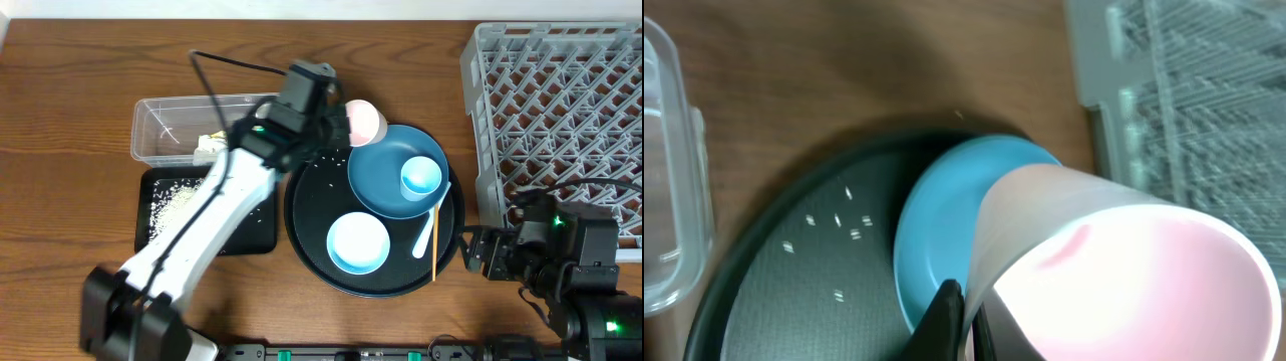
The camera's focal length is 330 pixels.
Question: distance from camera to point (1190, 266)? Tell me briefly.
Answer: Looks like 92 mm.

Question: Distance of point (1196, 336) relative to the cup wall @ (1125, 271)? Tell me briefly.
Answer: Looks like 27 mm.

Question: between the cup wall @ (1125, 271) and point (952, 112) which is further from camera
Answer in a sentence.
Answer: Point (952, 112) is deeper.

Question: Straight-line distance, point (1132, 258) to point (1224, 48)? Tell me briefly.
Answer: Roughly 299 mm in a straight line.

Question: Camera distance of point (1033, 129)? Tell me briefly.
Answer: Depth: 370 mm.

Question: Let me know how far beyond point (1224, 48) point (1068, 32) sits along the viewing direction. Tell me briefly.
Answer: 114 mm, approximately.

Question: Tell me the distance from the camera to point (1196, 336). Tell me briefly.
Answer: 92 mm.

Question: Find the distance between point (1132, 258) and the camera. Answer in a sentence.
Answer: I'd say 112 mm.

